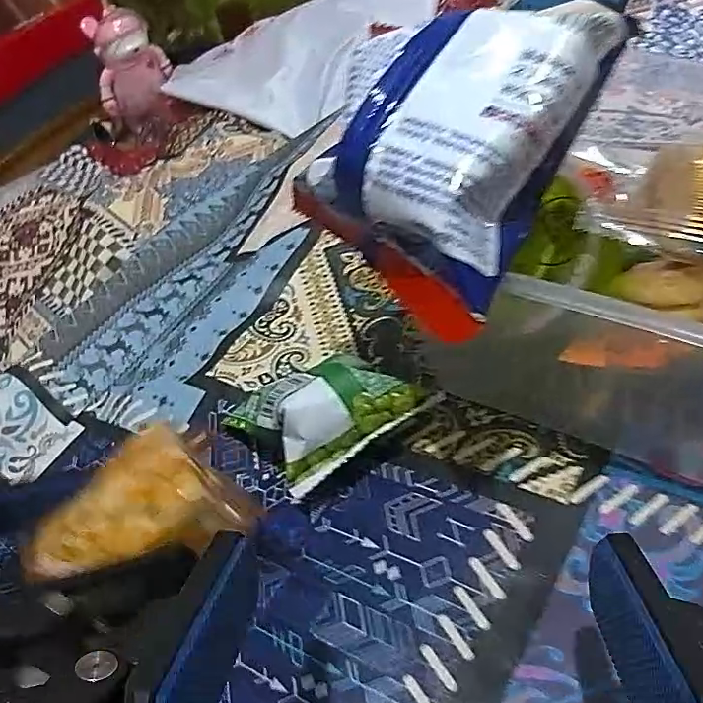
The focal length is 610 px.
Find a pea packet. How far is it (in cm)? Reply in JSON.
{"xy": [330, 411], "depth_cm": 18.8}
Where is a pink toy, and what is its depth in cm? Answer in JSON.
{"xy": [133, 64], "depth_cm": 79.4}
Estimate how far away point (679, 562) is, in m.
0.162
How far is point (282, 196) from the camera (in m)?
0.364
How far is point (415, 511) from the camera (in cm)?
18.9
